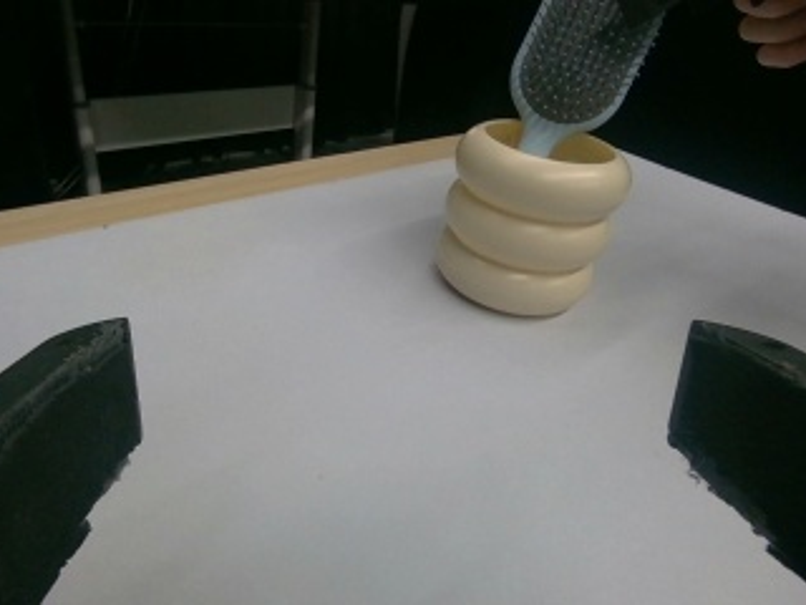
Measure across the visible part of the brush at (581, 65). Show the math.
Physical span ~ 6.7 cm
Endpoints: (526, 35), (626, 90)
Span in pixels = sqrt((626 - 526)**2 + (90 - 35)**2) = 114 px
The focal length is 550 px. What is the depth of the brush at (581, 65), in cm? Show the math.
Depth = focal length * physical span / span in pixels = 550 * 6.7 / 114 = 32.3 cm
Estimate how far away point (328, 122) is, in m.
2.236
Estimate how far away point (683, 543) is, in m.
0.226
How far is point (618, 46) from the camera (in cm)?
30.8
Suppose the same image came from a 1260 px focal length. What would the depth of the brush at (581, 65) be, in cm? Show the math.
Depth = focal length * physical span / span in pixels = 1260 * 6.7 / 114 = 74.1 cm
